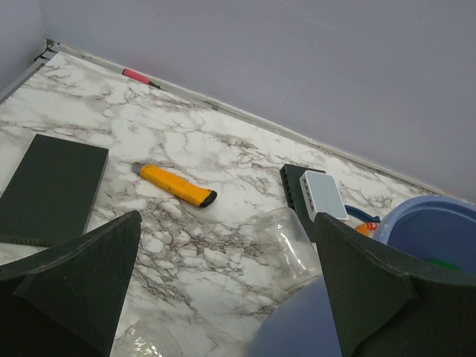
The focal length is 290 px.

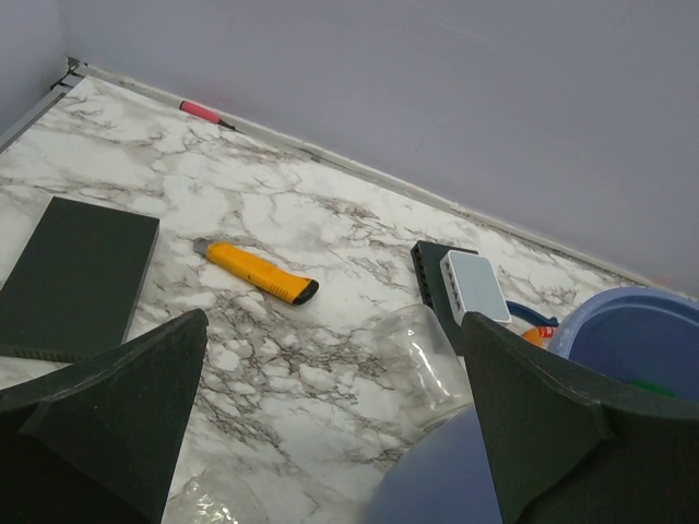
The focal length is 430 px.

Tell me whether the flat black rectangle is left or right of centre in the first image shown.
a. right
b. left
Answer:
b
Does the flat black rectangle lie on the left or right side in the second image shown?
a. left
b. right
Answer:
a
